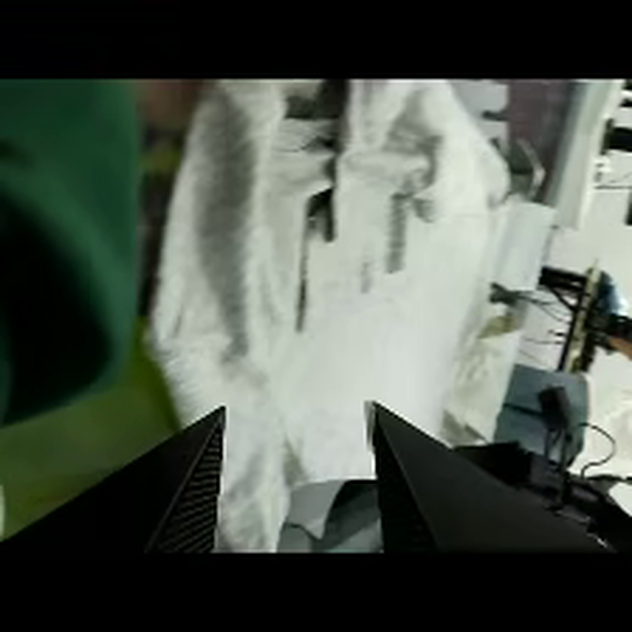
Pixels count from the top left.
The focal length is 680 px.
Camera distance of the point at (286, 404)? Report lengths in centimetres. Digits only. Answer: 46.5
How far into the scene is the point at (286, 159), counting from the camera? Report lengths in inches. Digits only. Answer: 15.0
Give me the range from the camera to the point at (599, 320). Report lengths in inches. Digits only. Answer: 108.4
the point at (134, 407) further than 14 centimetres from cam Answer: Yep.
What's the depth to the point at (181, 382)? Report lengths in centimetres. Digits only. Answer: 33.4
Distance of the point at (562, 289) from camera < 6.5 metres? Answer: Yep.
